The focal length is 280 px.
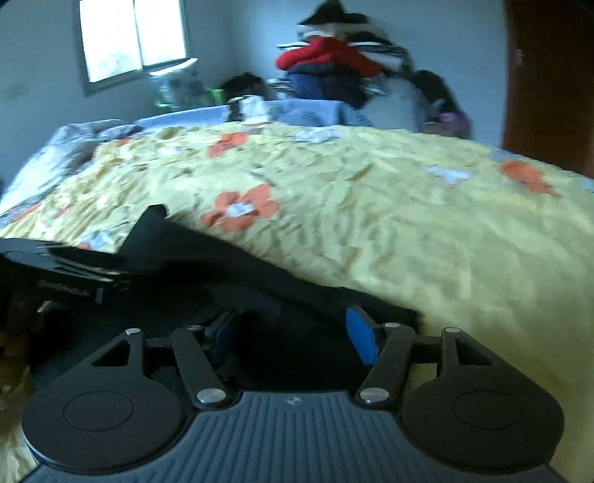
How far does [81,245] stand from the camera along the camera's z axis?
29.7 cm

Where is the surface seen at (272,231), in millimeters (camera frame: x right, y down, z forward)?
(-23, -18, 266)

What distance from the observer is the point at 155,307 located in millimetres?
173

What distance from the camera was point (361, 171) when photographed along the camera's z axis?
35.0 cm

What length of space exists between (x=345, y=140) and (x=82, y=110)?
208.0cm

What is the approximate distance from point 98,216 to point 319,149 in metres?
0.379

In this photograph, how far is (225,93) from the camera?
2.180 metres

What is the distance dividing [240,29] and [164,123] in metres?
1.937

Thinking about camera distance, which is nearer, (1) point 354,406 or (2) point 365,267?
(1) point 354,406

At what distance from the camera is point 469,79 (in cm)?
147.2

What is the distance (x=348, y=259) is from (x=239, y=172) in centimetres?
24.9

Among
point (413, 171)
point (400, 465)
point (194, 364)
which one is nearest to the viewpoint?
point (400, 465)

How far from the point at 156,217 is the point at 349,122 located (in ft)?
2.566

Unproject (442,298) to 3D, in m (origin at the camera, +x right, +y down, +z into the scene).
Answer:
(0.103, 0.034, 0.173)

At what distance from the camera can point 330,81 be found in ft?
4.723

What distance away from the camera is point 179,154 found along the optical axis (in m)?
0.535

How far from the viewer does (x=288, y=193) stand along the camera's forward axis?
1.055 feet

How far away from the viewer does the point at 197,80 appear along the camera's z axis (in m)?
1.894

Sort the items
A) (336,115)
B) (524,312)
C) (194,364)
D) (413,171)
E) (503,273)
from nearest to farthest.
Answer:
1. (194,364)
2. (524,312)
3. (503,273)
4. (413,171)
5. (336,115)

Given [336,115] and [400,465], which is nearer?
[400,465]

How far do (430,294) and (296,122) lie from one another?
79.3 cm

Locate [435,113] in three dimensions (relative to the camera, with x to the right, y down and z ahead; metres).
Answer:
(0.941, -0.922, 1.545)

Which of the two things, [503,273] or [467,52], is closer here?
[503,273]
